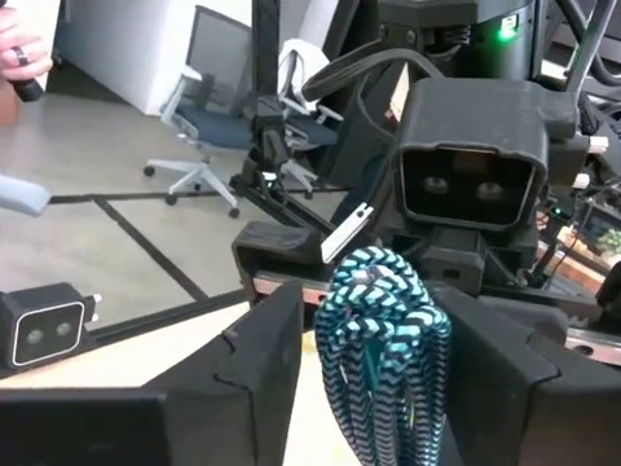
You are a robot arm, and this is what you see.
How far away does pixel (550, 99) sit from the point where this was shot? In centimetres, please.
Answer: 13.4
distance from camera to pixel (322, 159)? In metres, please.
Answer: 3.566
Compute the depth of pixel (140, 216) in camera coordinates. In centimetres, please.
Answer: 234.4
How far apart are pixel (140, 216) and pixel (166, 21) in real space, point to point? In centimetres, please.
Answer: 207.7
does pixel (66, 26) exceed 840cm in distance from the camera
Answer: no
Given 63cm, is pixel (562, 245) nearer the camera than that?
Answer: no
